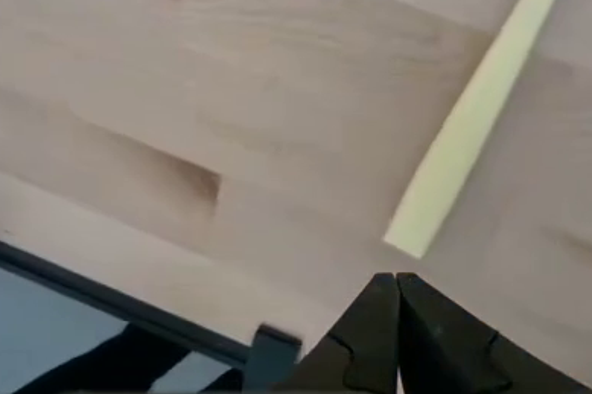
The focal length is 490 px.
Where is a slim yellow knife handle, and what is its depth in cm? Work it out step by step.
Position in the image: (439, 180)
Edges: (455, 107), (491, 126)
Size in the image = √((491 − 455)² + (126 − 107)²) = 41 px
Actual size ≈ 1.5 cm
Distance = focal length × actual size / size in the image = 490 × 1.5 / 41 = 17.9 cm
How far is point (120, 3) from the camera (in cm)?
20.6
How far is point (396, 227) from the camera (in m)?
0.207
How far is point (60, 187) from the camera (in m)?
0.250
